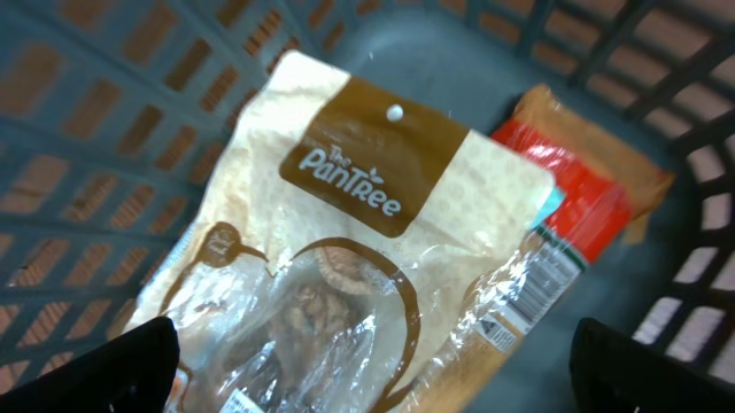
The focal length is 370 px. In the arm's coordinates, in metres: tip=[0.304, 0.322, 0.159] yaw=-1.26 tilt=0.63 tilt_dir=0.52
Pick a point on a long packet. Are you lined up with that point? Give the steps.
Long packet: at (371, 205)
Going straight down, the gripper lands at: (391, 309)
Error right in the image ≈ -0.009 m
Error up in the image ≈ 0.046 m
Image right, in the arm's axes = (cos(yaw), sin(yaw)) = (cos(-1.26), sin(-1.26)) = (0.306, -0.952)
Image up, in the arm's axes = (-sin(yaw), cos(yaw)) = (0.952, 0.306)
Move = error right · image right + error up · image up = -0.009 · (0.306, -0.952) + 0.046 · (0.952, 0.306) = (0.041, 0.023) m
Target = tip + move = (0.304, 0.322) + (0.041, 0.023) = (0.345, 0.345) m
Distance to move = √(0.041² + 0.023²) = 0.047 m
Lined up (within 0.02 m)? 0.047 ≥ 0.02, so no
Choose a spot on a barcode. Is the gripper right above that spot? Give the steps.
Barcode: at (552, 270)
Going straight down, the gripper lands at: (391, 309)
Error right in the image ≈ 0.081 m
Error up in the image ≈ 0.017 m
Image right, in the arm's axes = (cos(yaw), sin(yaw)) = (cos(-1.26), sin(-1.26)) = (0.306, -0.952)
Image up, in the arm's axes = (-sin(yaw), cos(yaw)) = (0.952, 0.306)
Move = error right · image right + error up · image up = 0.081 · (0.306, -0.952) + 0.017 · (0.952, 0.306) = (0.041, -0.072) m
Target = tip + move = (0.304, 0.322) + (0.041, -0.072) = (0.345, 0.250) m
Distance to move = √(0.041² + (-0.072)²) = 0.083 m
Lined up (within 0.02 m)? 0.083 ≥ 0.02, so no
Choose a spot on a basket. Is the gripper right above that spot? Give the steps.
Basket: at (133, 75)
Going straight down, the gripper lands at: (391, 309)
Error right in the image ≈ -0.097 m
Error up in the image ≈ 0.092 m
Image right, in the arm's axes = (cos(yaw), sin(yaw)) = (cos(-1.26), sin(-1.26)) = (0.306, -0.952)
Image up, in the arm's axes = (-sin(yaw), cos(yaw)) = (0.952, 0.306)
Move = error right · image right + error up · image up = -0.097 · (0.306, -0.952) + 0.092 · (0.952, 0.306) = (0.058, 0.120) m
Target = tip + move = (0.304, 0.322) + (0.058, 0.120) = (0.362, 0.442) m
Distance to move = √(0.058² + 0.120²) = 0.133 m
Lined up (within 0.02 m)? 0.133 ≥ 0.02, so no
